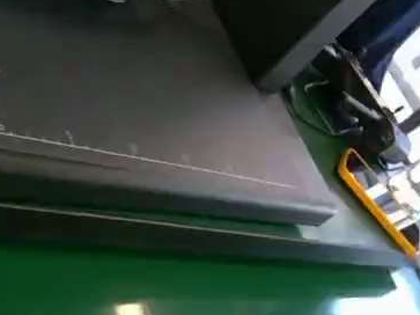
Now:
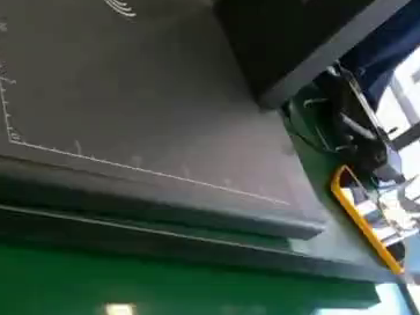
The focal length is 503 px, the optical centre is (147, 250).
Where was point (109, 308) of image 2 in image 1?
[113, 306]
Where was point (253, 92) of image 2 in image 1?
[252, 76]
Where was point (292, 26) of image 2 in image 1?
[287, 4]
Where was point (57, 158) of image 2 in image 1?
[46, 148]
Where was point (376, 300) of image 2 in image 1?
[391, 286]
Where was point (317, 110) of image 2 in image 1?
[319, 93]
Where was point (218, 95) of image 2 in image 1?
[214, 80]
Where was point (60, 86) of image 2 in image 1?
[47, 74]
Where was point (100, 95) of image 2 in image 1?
[89, 83]
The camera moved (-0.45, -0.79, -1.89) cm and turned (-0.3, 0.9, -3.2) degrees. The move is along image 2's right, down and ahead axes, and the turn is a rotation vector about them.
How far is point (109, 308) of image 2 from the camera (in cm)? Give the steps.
In image 1: (113, 306)
Lens distortion: small
Corrected for the turn = (113, 306) rotated by (0.3, -0.9, 3.2) degrees = (102, 301)
Parallax in x = 102 - 109 = -7 px, too small to triangulate
Depth by eye: about 42.4 cm
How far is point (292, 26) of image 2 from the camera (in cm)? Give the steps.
In image 1: (287, 4)
Lens distortion: small
Corrected for the turn = (287, 4) rotated by (0.3, -0.9, 3.2) degrees = (292, 10)
Parallax in y = 10 - 26 = -16 px
Pixels from centre = 10 - 250 = -240 px
Depth = (focal length * move down - pixels from centre * move ahead) / parallax = (503 * (-0.79) - (-240) * (-1.89)) / (-16) = (-397.37 - 453.6) / (-16) = -850.97 / (-16) = 53.2 cm
